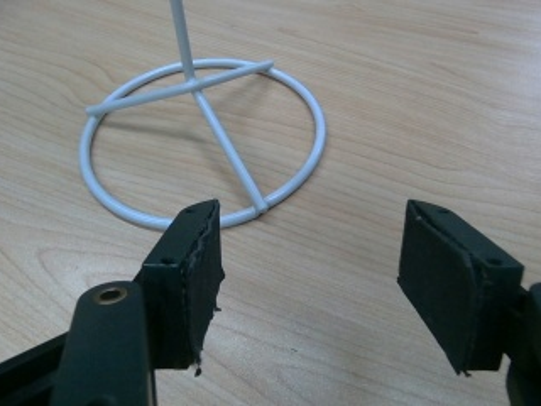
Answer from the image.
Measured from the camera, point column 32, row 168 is 8 in away.
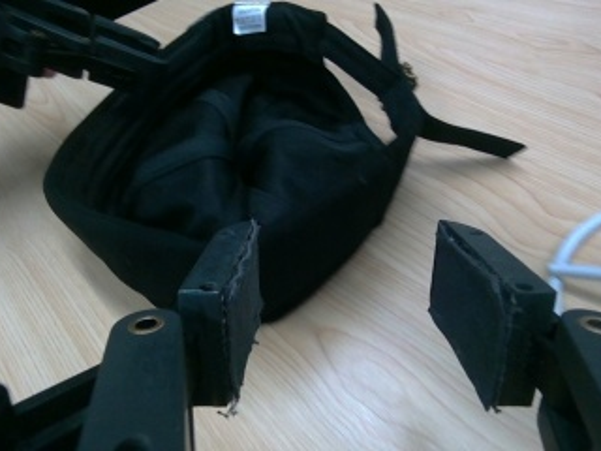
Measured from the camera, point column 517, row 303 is 3 in away.
